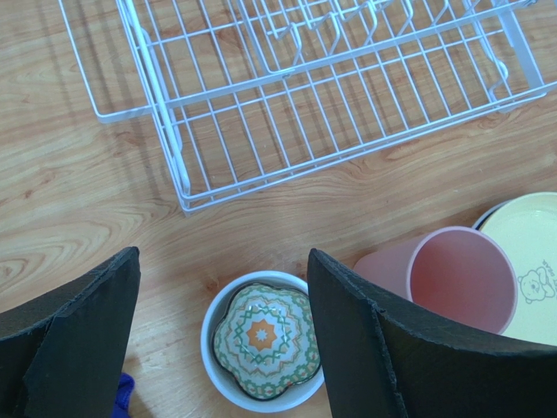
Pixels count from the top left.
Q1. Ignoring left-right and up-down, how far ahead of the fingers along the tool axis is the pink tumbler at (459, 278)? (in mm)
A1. 79

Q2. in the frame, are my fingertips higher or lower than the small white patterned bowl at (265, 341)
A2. higher

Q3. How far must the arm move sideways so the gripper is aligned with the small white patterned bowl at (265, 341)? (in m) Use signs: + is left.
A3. -0.039

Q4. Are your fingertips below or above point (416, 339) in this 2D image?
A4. above

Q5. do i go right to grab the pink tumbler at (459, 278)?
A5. yes

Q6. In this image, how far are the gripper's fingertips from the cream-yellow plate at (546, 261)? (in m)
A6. 0.434

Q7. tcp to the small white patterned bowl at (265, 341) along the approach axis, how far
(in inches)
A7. 2.2

